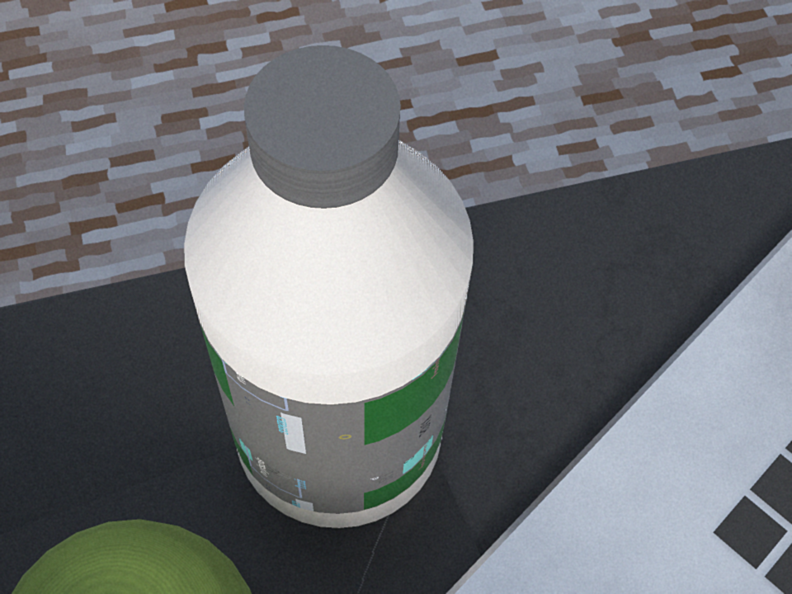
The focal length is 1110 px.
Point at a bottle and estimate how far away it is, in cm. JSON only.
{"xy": [331, 290], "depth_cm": 23.1}
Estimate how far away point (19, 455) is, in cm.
35.5
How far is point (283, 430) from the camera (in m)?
0.277
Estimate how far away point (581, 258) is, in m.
0.395
